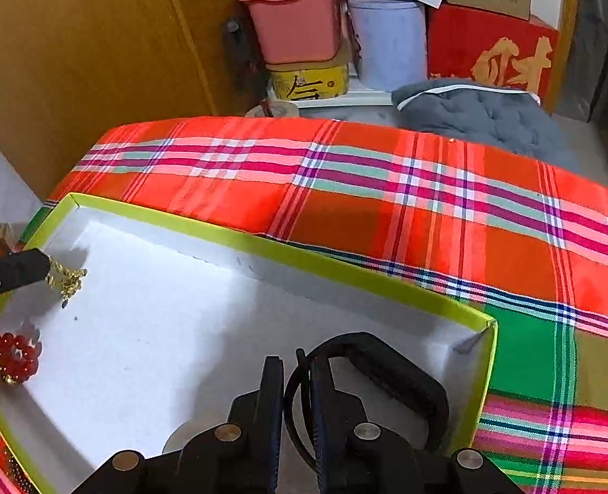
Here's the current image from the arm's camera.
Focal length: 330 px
The distance from the camera to the surface at x=185, y=124 is 28.2 cm.
The distance from the camera to the surface at x=480, y=368 is 10.2 cm.
The distance from the camera to the surface at x=354, y=286 is 13.5 cm.
The distance from the camera to the surface at x=205, y=382 is 13.9 cm.
The distance from the camera to the surface at x=402, y=206 is 18.8 cm.
The distance from the camera to the surface at x=397, y=443 is 6.7 cm.
The surface at x=474, y=410 lies at roughly 9.2 cm from the camera.
The estimated distance from the surface at x=354, y=286 to the surface at x=480, y=368 is 6.1 cm.
